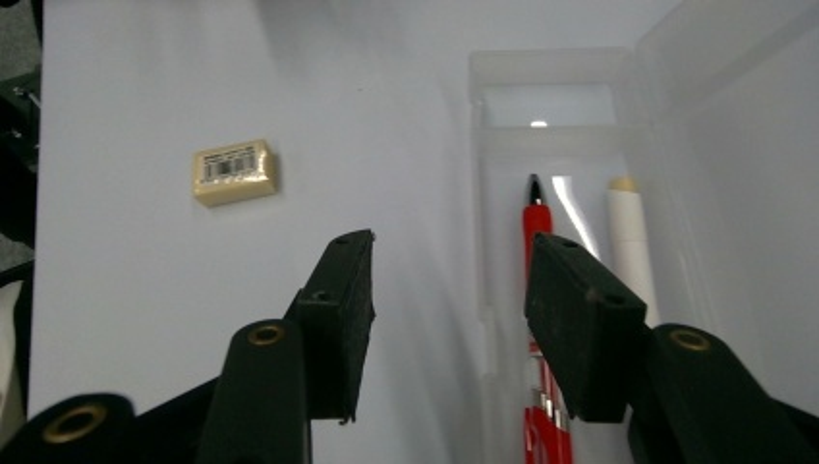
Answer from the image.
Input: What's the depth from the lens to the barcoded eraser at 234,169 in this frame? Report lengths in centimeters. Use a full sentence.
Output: The barcoded eraser at 234,169 sits 18.0 cm from the camera.
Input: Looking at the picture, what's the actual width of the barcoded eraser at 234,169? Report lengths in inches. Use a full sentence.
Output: The width of the barcoded eraser at 234,169 is 1.4 in.
